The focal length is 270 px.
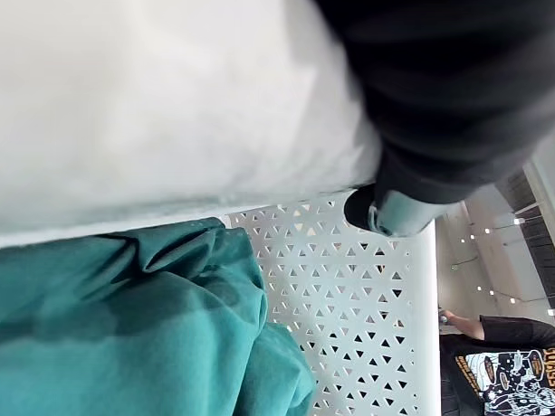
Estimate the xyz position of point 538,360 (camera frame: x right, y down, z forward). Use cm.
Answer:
(100.2, 58.6, 100.1)

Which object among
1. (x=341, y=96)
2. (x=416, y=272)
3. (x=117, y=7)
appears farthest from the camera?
(x=416, y=272)

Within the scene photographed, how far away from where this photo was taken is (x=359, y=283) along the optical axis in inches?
6.53

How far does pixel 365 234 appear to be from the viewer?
160 mm

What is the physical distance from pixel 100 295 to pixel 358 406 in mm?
168

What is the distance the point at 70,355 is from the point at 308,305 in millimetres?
139

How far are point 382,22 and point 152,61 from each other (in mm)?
38

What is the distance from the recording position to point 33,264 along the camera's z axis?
76 millimetres

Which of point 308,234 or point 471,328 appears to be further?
point 471,328

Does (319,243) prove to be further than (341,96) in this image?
Yes

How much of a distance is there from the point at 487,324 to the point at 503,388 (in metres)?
0.235

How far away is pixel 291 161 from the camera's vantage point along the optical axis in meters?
0.065

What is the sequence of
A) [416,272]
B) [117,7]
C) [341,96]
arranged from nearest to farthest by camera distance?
[117,7] < [341,96] < [416,272]

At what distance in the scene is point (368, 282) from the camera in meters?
0.163

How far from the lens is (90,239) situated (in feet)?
0.280

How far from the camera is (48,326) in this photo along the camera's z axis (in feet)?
0.251

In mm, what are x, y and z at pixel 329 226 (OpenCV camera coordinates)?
(33, 12, 174)

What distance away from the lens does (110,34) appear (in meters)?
0.039

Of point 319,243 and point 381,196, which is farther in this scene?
point 319,243

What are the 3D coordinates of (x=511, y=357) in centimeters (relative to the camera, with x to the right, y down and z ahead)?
(91.0, 58.4, 102.5)

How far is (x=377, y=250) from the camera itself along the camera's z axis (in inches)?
6.19

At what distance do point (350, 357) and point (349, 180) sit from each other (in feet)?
0.471
